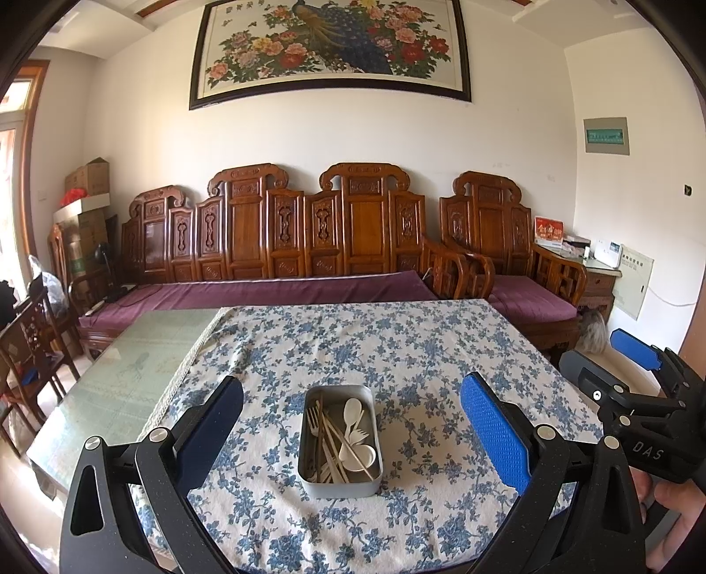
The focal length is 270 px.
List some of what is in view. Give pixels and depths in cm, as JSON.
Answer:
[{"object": "counter", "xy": [397, 353], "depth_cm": 67.9}, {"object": "metal tin", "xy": [339, 439], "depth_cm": 41.9}]

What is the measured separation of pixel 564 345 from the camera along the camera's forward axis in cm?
114.9

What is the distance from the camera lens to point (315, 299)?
1.25 m

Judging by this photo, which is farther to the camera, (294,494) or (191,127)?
(191,127)

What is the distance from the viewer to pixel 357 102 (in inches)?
51.25

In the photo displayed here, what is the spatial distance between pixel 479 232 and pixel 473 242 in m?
0.08

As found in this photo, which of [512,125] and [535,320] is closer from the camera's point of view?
[535,320]

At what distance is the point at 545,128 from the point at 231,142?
2.19m

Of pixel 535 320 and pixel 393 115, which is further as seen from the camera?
pixel 393 115

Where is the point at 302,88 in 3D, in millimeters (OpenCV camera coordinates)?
(-302, -1259, 1233)

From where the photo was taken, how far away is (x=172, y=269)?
149.9 centimetres

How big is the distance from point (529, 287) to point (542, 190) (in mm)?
821

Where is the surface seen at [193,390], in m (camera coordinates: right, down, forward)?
(-0.368, 0.208, 0.523)

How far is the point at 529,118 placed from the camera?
4.275 ft

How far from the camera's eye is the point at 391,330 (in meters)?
0.78

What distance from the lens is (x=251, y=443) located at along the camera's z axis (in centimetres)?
41.8

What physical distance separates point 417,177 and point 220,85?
141.4 centimetres

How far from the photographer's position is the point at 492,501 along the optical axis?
296 millimetres
